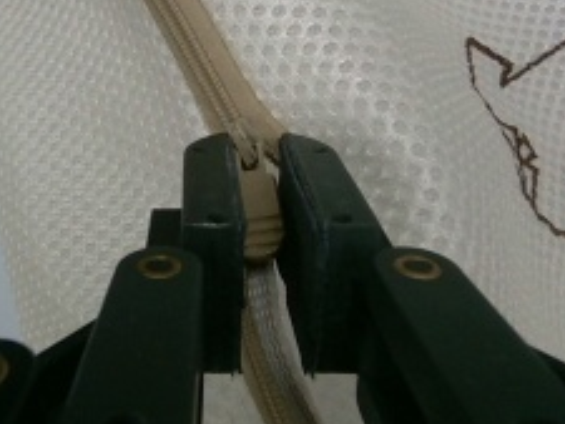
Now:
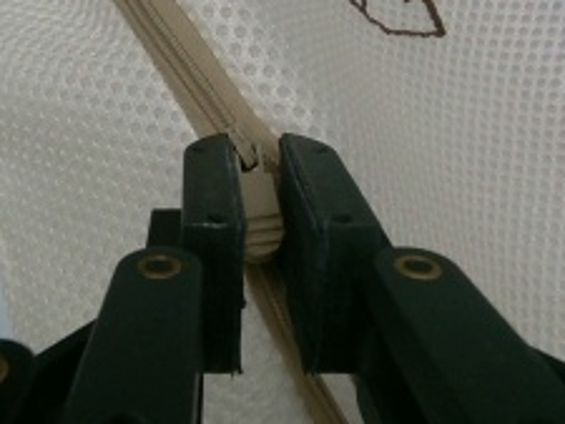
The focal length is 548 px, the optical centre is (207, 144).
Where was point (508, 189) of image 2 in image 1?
out of view
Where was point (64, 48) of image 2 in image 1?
hidden
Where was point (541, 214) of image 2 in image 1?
out of view
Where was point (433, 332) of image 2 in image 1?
on the gripper
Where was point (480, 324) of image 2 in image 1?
on the gripper
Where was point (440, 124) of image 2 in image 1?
out of view
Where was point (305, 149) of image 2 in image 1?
on the gripper
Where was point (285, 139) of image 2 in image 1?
on the gripper
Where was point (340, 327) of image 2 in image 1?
on the gripper
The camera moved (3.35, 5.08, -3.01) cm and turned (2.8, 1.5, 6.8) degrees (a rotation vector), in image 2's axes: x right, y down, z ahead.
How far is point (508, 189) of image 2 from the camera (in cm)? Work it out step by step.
Match in image 1: out of view, so can't triangulate
Depth by eye ≈ 14.6 cm
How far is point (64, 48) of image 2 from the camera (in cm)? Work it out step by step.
Match in image 1: hidden, so can't triangulate
Depth by eye ≈ 11.8 cm
